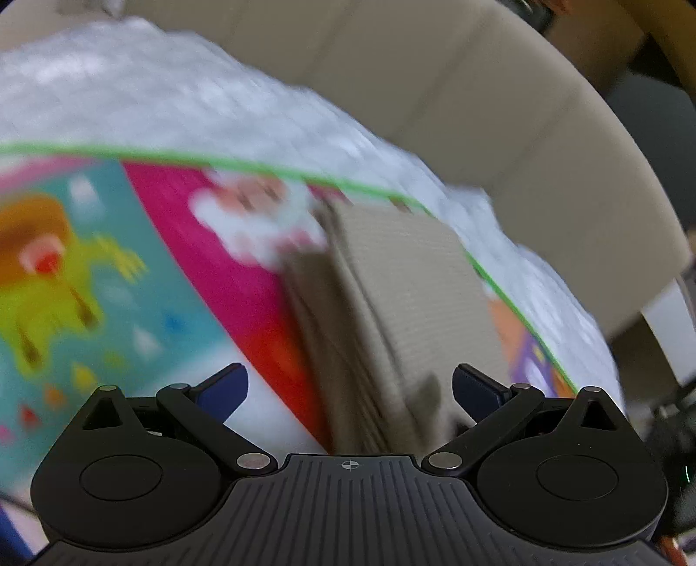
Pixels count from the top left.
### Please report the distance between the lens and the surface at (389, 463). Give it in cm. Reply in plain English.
The surface at (389, 463) lies at roughly 6.2 cm from the camera.

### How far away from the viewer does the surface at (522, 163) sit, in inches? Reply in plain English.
Relative to the camera, the surface at (522, 163) sits at a depth of 18.7 in.

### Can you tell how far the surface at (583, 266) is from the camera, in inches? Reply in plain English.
The surface at (583, 266) sits 21.7 in from the camera.

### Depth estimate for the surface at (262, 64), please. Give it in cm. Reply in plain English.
The z-distance from the camera to the surface at (262, 64) is 46.0 cm.

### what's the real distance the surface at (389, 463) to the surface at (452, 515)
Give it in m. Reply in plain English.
Going straight from the surface at (389, 463) to the surface at (452, 515) covers 0.019 m.

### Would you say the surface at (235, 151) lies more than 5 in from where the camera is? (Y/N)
Y

